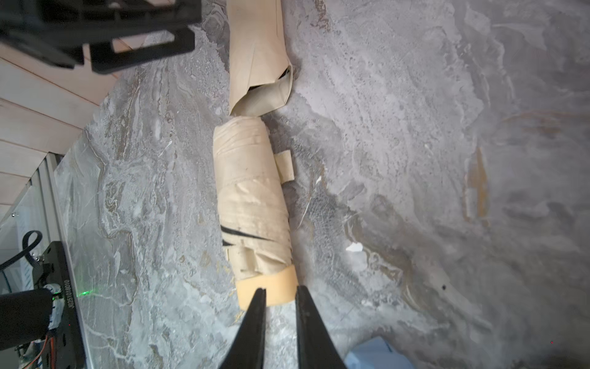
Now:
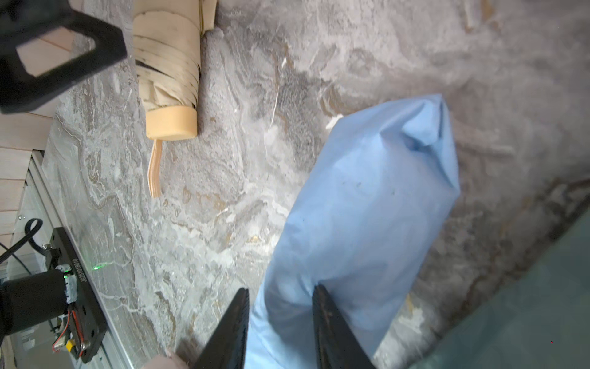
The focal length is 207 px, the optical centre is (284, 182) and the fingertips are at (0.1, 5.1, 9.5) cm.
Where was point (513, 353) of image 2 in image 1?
out of view
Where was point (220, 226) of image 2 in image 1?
[232, 301]
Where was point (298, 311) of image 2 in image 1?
out of view
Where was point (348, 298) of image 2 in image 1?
out of view
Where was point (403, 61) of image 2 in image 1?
[415, 221]
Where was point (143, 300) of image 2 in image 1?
[134, 349]
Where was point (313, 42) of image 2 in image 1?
[345, 174]
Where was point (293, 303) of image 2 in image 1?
out of view
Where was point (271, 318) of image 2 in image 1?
out of view
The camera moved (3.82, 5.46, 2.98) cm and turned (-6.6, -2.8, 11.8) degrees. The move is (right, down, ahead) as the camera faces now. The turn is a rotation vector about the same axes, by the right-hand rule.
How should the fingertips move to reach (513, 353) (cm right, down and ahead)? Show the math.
Same point in image 1: out of view, so can't triangulate
Depth ≈ 7.8 cm
Right of the camera ≈ 8.7 cm
Down from the camera ≈ 6.0 cm
From the fingertips = (right, down, depth) − fingertips = (8.7, 6.0, 7.8) − (0.1, 5.1, 9.5) = (8.6, 0.9, -1.7) cm
Would closing now pinch that exact spot? no
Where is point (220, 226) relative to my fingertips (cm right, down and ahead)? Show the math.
Same point in image 1: (232, 301)
Lens distortion: small, but non-square pixels can throw off triangulation
Depth ≈ 18.5 cm
Right of the camera ≈ -5.8 cm
Down from the camera ≈ 3.7 cm
From the fingertips = (right, down, depth) − fingertips = (-5.8, 3.7, 18.5) − (0.1, 5.1, 9.5) = (-5.9, -1.4, 9.0) cm
Would closing now pinch that exact spot? no
